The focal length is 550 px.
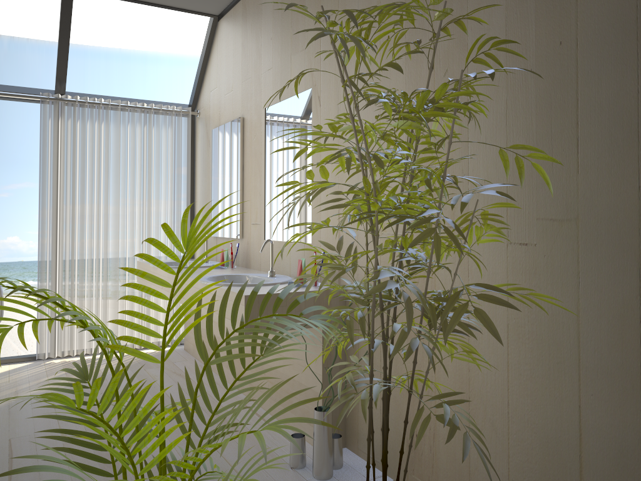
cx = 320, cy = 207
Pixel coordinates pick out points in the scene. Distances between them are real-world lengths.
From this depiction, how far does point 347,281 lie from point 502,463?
33.2 inches

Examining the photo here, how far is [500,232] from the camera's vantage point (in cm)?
159

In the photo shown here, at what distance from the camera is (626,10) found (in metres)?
1.50

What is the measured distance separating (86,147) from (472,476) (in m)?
3.75

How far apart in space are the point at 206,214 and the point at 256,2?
3.13 meters

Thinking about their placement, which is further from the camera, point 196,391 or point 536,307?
point 536,307

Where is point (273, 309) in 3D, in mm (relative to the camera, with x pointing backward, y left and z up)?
(-1309, 110, -240)

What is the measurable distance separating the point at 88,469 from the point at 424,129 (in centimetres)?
104

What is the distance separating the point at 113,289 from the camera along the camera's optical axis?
4.56m

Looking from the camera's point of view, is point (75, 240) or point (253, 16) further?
point (75, 240)

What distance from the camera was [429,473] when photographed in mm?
2172

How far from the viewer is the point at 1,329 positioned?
1.24m

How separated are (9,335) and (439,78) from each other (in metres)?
14.0

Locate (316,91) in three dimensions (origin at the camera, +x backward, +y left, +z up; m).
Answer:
(-3.02, 0.02, 0.63)

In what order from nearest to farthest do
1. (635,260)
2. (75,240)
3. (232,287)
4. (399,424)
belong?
(635,260) < (399,424) < (232,287) < (75,240)

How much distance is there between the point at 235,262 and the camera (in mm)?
3843

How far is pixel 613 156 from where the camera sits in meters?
1.52

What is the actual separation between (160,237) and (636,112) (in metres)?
3.96

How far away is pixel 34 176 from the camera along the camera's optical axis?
13.5 meters

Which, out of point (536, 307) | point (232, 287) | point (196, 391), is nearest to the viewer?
point (196, 391)

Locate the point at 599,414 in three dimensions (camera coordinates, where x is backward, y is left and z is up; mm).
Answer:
(-1550, -780, -581)

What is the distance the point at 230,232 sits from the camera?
4.10m

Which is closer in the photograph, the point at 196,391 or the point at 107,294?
the point at 196,391
